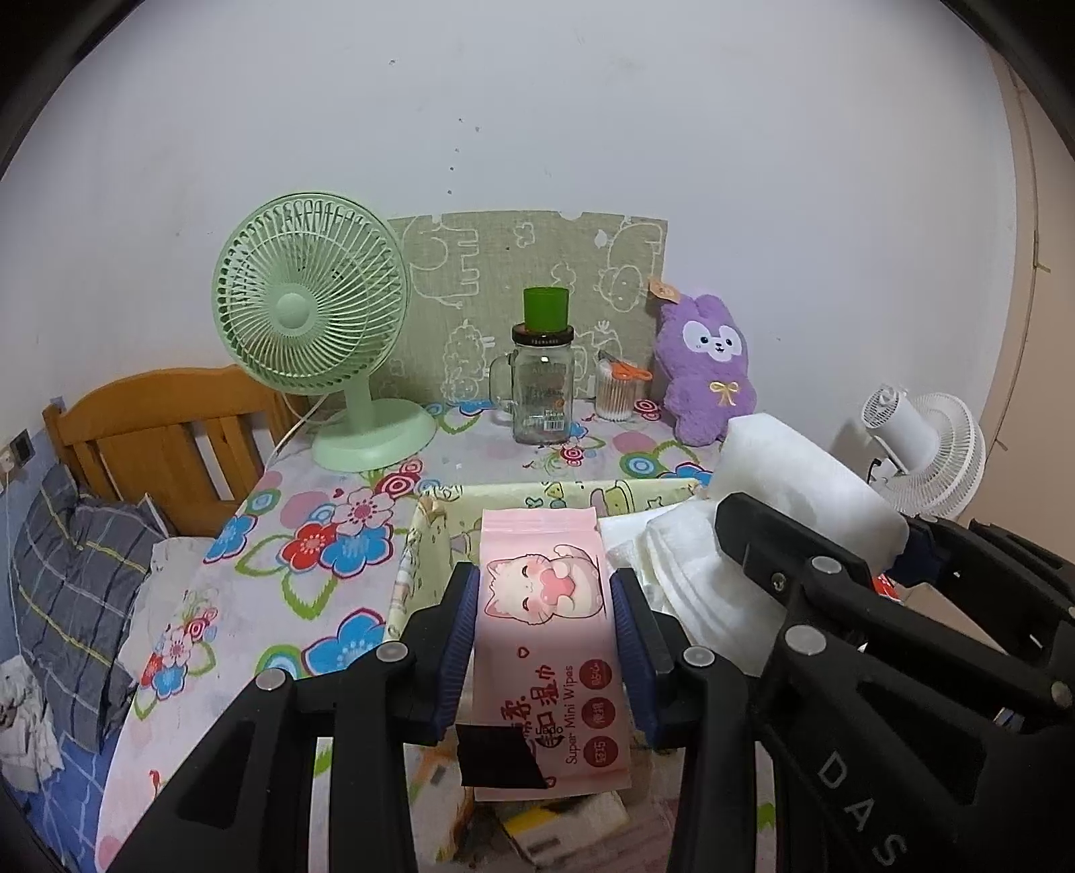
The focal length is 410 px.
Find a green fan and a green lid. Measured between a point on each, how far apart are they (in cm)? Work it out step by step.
Green fan: at (311, 289), depth ≈ 30.5 cm
Green lid: at (543, 304), depth ≈ 43.0 cm
Offset in the image plane ≈ 21.0 cm
Depth offset = 43.0 - 30.5 = 12.5 cm
Total distance = √(offset in the image plane² + depth offset²) = √(21.0² + 12.5²) = 24.4 cm
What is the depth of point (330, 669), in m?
0.250
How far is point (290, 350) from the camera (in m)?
0.336
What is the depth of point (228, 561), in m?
0.327
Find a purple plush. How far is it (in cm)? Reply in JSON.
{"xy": [699, 350], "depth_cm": 49.8}
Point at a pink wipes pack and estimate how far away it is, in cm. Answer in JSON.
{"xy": [546, 665], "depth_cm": 10.0}
